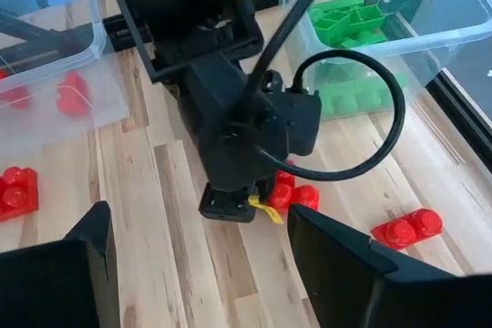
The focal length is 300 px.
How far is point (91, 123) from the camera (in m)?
0.457
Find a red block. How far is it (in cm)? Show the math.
Location: (10, 199)
Edges: (9, 168), (9, 219)
Size in the image = 219 − 168 = 51 px
Actual size ≈ 7.2 cm
Distance from the camera = focal length × actual size ÷ size in the image = 300 × 7.2 ÷ 51 = 42.4 cm
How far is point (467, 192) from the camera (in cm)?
35.6
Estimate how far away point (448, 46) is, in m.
0.296
